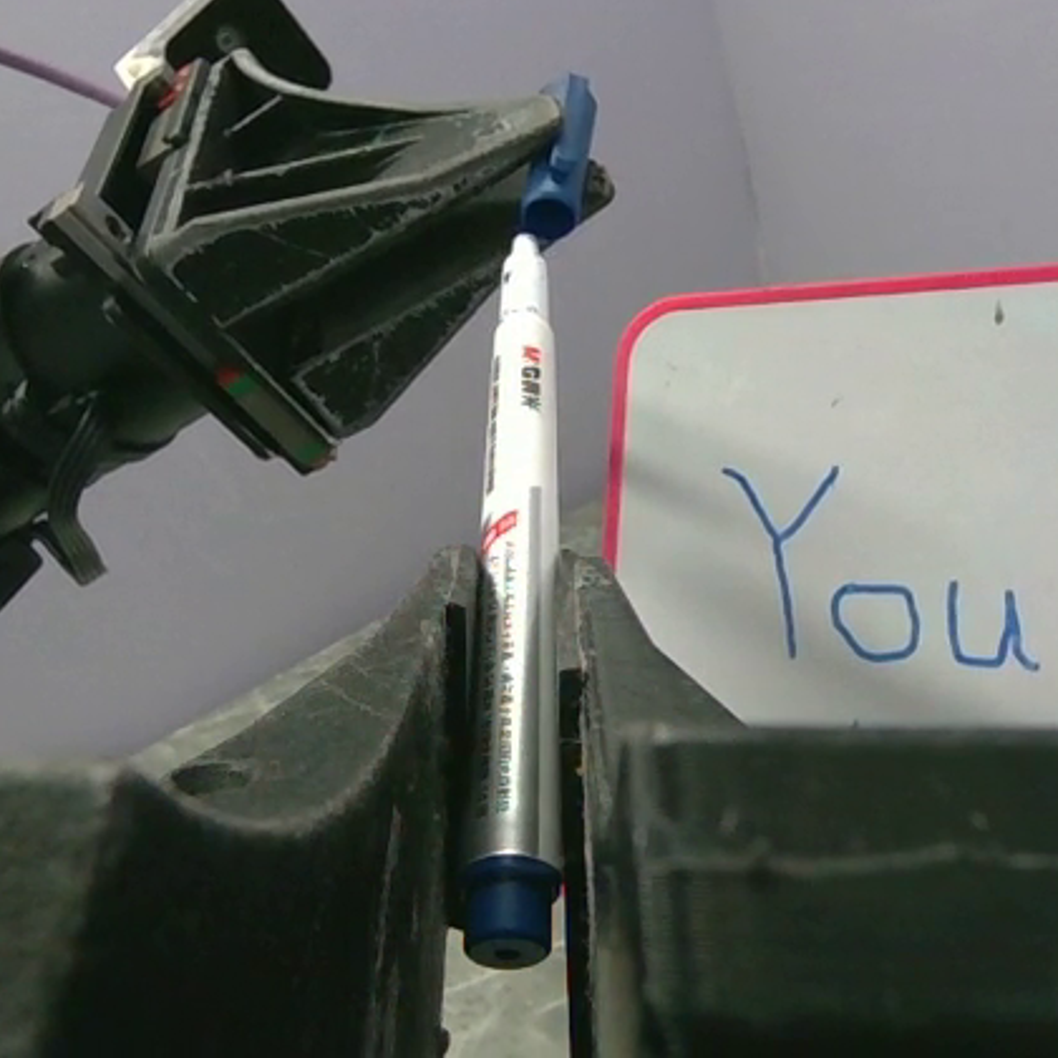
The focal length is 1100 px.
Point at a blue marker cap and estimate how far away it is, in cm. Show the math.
Location: (510, 882)
Edge pixels: (512, 855), (512, 968)
Span in the image = 968 - 855 = 113 px
Physical span ≈ 1.1 cm
Distance = focal length * physical span / span in the image = 1100 * 1.1 / 113 = 10.7 cm
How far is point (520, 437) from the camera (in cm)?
15.5
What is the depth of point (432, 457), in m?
0.823
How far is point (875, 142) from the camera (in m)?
0.803
